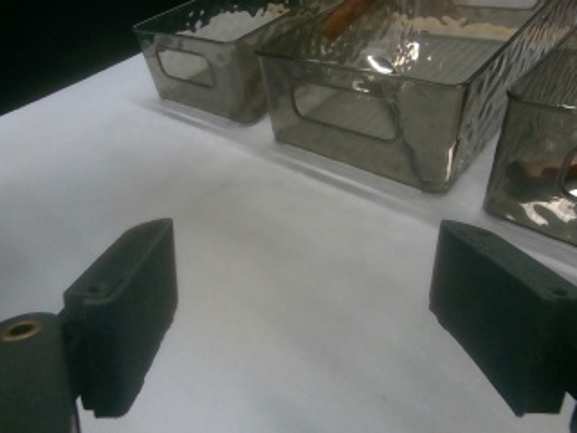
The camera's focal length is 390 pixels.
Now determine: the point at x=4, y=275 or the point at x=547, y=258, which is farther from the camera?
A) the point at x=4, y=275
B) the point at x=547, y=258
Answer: A
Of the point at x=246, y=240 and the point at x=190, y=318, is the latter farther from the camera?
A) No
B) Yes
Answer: A
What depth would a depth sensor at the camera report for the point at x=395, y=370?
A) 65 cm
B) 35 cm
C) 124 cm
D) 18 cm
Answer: D
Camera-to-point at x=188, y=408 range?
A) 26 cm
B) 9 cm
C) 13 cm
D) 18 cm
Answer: D
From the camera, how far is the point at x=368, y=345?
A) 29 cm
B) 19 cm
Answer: B
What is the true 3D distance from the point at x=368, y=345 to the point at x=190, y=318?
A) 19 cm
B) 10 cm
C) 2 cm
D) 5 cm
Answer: B
